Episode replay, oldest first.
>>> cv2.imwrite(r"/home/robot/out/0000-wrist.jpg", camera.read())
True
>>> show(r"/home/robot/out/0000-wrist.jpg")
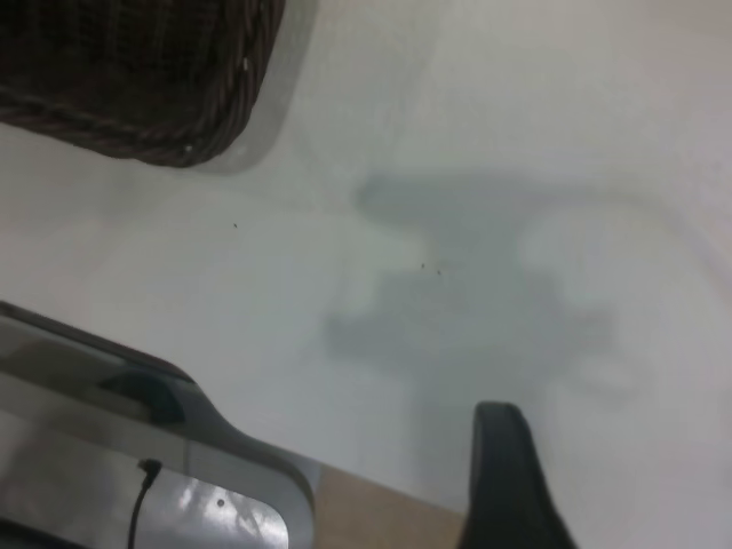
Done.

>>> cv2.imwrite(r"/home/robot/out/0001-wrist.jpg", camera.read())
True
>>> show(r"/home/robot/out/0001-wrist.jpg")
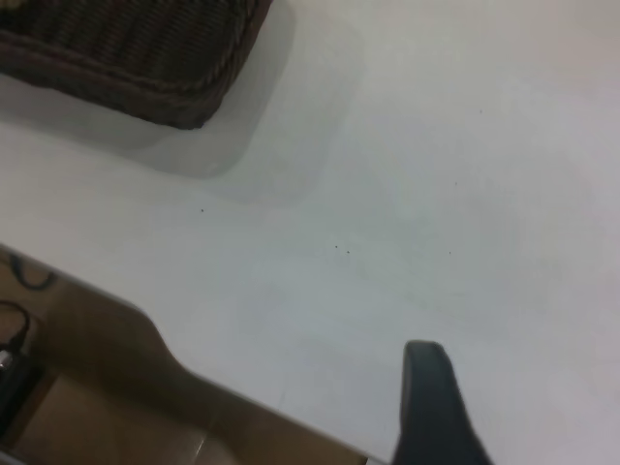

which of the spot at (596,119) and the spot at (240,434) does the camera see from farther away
spot at (240,434)
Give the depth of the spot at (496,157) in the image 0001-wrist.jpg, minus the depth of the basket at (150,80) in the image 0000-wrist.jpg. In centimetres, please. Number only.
12.1
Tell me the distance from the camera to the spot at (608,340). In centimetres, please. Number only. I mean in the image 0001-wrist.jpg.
42.9
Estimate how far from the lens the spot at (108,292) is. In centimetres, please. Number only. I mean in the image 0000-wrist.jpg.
38.5
